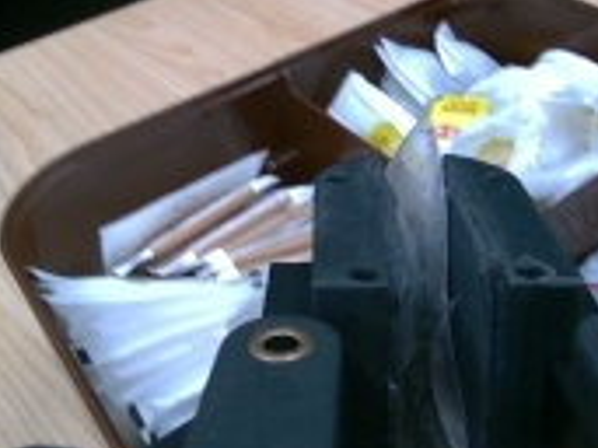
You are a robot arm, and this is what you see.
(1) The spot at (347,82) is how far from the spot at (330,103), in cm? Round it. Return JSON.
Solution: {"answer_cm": 1}
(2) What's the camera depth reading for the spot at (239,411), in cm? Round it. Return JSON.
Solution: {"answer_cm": 6}
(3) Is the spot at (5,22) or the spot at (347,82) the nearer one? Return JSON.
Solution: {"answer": "spot at (347,82)"}
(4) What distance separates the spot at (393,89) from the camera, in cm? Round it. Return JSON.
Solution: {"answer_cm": 33}
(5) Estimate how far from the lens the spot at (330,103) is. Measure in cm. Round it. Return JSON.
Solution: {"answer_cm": 32}
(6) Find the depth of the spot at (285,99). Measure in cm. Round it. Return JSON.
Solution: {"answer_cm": 31}
